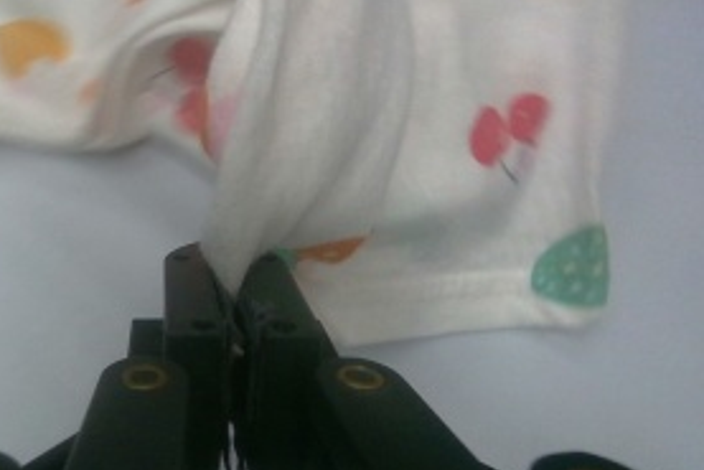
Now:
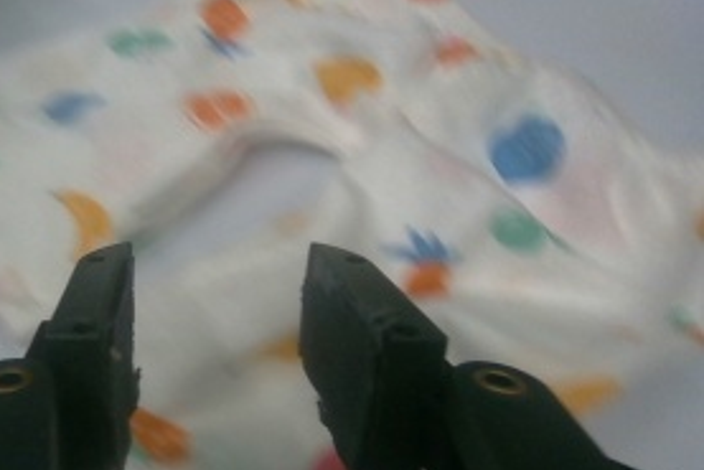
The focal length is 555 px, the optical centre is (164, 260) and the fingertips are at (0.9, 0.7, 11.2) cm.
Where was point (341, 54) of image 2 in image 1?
[27, 19]
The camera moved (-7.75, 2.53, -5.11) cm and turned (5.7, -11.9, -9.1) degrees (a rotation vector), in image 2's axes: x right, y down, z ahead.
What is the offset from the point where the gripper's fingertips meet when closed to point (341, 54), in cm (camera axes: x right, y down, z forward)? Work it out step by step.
Same point in image 1: (27, 19)
Lens distortion: small
Corrected for the turn = (27, 19) rotated by (-5.7, 11.9, 9.1) degrees = (180, 78)
Disparity in x = 180 - 341 = -161 px
Pixels from centre = 180 - 164 = 16 px
Depth = (focal length · move right - pixels from centre · move ahead) / disparity = (555 · (-7.75) - 16 · (-5.11)) / (-161) = (-4301.25 - (-81.76)) / (-161) = -4219.49 / (-161) = 26.2 cm
Right of the camera = (x - centre x) · depth / focal length = (341 - 164) · 26.2 / 555 = 8.4 cm
Down from the camera = (y - centre y) · depth / focal length = (54 - 260) · 26.2 / 555 = -9.7 cm
Offset = (right, down, depth) - fingertips = (8.4, -9.7, 26.2) - (0.9, 0.7, 11.2) = (7.5, -10.4, 15.0) cm
Between the fingers? no
